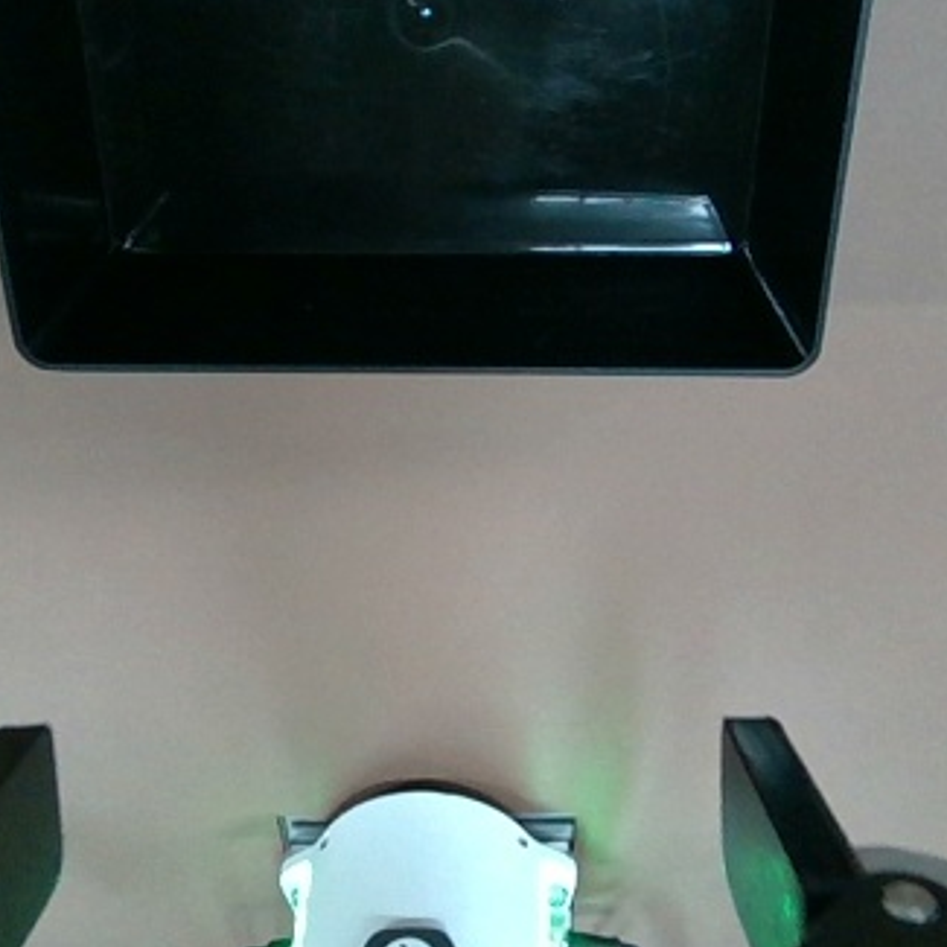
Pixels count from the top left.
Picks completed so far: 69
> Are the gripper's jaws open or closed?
Open, wide apart
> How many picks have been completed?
So far, 69 picks have been completed.
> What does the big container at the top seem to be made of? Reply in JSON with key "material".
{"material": "plastic"}
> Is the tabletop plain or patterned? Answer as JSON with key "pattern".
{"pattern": "plain"}
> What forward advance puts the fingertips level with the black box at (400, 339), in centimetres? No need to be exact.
The black box at (400, 339): 31 centimetres.
